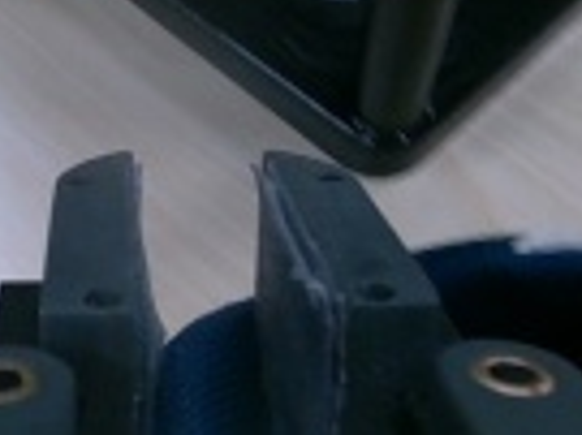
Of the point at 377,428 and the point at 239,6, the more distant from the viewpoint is the point at 239,6.
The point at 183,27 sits 241mm from the camera.
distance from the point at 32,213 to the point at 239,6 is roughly 75mm
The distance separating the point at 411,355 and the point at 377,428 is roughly 7mm.
